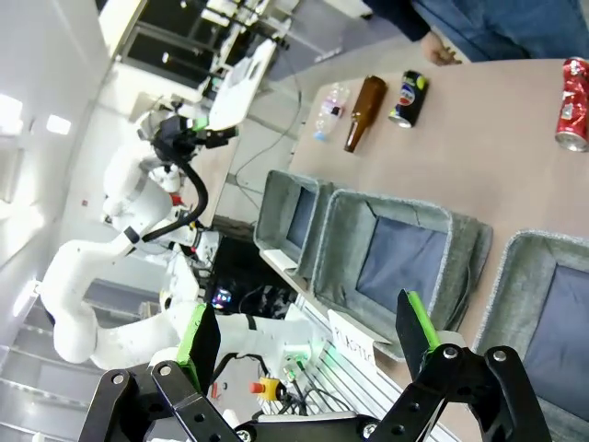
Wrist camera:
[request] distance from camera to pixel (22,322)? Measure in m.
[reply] 3.009 meters
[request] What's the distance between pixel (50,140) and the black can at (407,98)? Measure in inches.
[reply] 164.4 inches
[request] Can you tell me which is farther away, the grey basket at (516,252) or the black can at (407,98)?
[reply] the black can
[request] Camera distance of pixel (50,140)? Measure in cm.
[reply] 319.8 centimeters
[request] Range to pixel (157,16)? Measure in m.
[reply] 4.907 meters
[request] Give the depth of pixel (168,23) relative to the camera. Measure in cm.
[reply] 503.7 centimeters
